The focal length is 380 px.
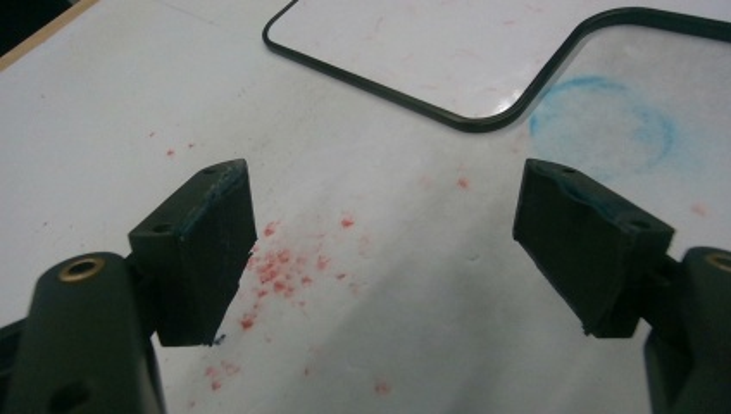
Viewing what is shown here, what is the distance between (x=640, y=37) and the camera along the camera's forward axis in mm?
151

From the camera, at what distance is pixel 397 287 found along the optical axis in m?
0.126

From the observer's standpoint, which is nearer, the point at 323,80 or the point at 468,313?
the point at 468,313

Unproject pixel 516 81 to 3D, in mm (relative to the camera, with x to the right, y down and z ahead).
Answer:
(62, -51, 152)

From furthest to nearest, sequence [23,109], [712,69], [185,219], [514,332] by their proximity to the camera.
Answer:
[23,109] > [712,69] > [514,332] > [185,219]

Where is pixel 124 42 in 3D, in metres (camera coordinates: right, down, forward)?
(-0.175, -0.120, 0.270)

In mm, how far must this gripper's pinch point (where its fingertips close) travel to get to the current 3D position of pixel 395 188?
39

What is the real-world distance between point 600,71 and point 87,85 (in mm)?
303

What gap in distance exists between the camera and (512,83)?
0.152 metres

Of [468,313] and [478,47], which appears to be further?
[478,47]

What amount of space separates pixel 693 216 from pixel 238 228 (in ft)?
0.441

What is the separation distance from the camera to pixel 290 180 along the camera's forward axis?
0.162m

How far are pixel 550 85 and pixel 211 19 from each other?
22.1 cm

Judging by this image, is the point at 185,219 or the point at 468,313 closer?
the point at 185,219

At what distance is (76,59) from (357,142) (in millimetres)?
254

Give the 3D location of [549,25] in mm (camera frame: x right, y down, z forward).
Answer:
(80, -80, 163)

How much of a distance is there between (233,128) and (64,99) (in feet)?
0.503

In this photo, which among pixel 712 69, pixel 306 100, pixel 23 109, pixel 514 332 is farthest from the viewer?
pixel 23 109

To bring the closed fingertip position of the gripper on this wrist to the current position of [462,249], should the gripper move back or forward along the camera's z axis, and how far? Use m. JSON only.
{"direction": "forward", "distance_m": 0.019}

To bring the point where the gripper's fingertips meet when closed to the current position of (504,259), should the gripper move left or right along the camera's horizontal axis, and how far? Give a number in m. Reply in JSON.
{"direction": "right", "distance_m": 0.040}

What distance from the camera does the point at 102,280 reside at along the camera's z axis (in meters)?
0.067

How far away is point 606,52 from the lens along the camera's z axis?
152 mm

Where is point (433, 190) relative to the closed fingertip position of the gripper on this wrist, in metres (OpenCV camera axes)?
(0.021, -0.002, 0.033)

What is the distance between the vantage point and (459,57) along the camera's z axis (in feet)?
0.549

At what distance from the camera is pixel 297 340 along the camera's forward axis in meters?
0.126

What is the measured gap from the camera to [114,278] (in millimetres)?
68

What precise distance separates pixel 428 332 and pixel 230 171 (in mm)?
75
